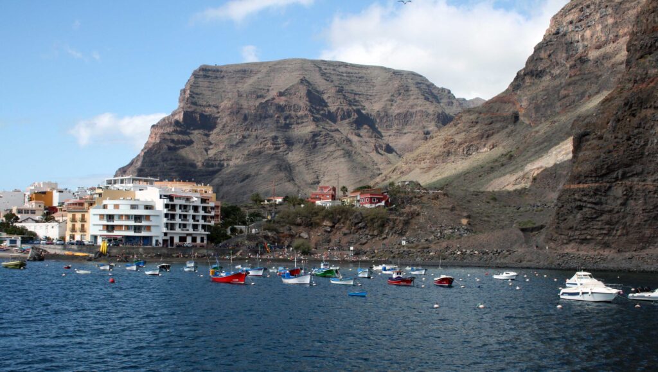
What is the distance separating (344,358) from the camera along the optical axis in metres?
40.7

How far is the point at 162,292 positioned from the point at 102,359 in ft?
111

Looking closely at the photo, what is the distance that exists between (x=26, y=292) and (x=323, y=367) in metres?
46.2

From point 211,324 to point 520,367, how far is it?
25.1m

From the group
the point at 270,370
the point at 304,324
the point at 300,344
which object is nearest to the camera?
the point at 270,370

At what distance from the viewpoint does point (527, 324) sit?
2127 inches

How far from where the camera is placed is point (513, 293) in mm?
76750

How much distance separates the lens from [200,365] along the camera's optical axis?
3809 centimetres

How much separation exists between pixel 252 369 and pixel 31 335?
19417 mm

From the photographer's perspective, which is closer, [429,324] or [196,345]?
[196,345]

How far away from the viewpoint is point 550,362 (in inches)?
1572

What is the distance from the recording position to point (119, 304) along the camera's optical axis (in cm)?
6275

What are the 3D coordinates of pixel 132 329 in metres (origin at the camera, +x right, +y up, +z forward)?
(-15.37, -11.23, 49.41)

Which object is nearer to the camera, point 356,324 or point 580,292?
point 356,324

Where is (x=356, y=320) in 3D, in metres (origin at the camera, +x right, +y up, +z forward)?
(2.44, -11.79, 55.31)

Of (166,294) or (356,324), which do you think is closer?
(356,324)

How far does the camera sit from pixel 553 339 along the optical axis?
47062 mm

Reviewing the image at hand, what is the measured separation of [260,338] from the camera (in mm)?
46625

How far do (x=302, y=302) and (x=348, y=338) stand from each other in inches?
802

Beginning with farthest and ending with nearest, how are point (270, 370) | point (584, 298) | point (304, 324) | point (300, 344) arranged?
point (584, 298) > point (304, 324) > point (300, 344) > point (270, 370)

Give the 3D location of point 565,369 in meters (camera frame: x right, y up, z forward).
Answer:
(14.27, -11.07, 38.25)

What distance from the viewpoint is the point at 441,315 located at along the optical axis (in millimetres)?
59188

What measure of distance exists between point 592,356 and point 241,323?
26964 millimetres
